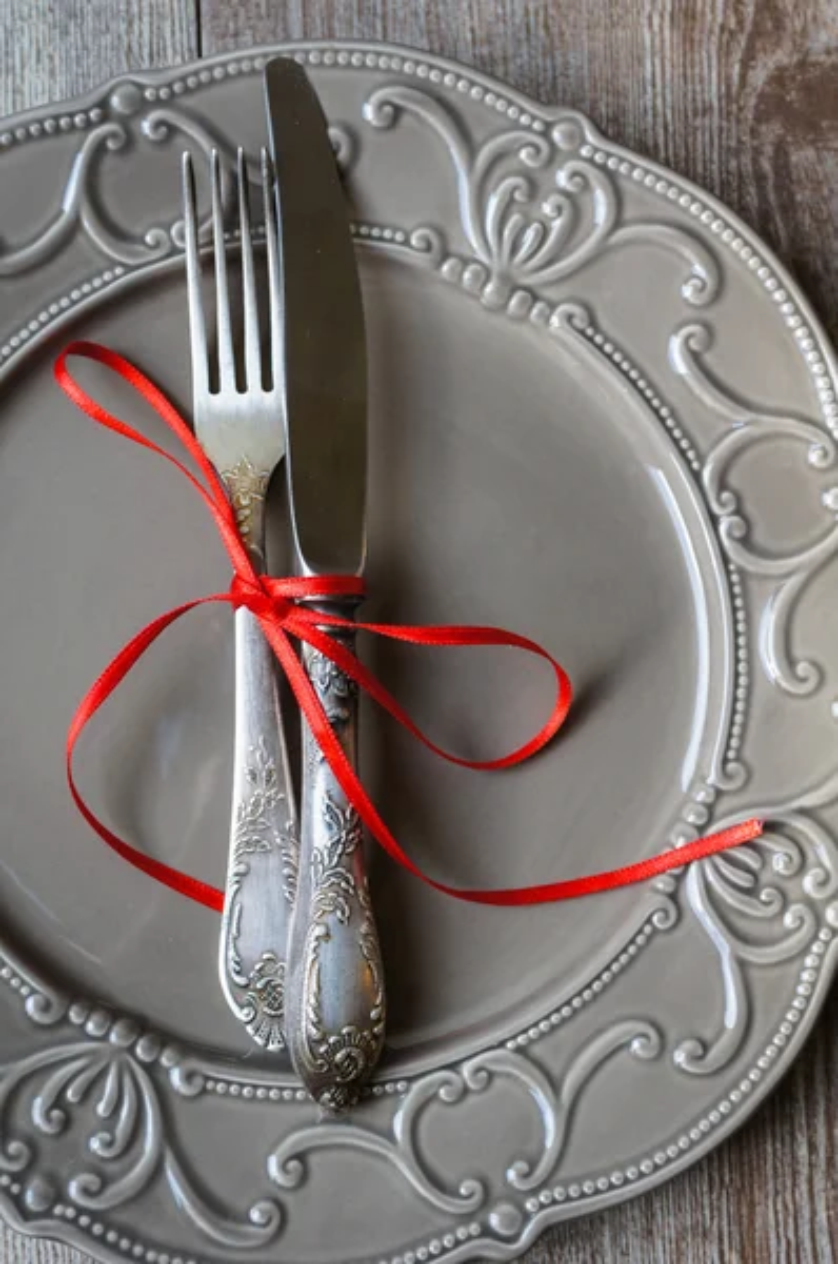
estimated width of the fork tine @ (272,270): 0.3 cm
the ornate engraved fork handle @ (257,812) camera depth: 42.7 cm
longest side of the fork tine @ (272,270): 5.6 cm
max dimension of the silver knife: 23.4 cm
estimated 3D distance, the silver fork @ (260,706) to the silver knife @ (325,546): 4.0 cm
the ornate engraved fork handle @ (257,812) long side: 13.2 cm
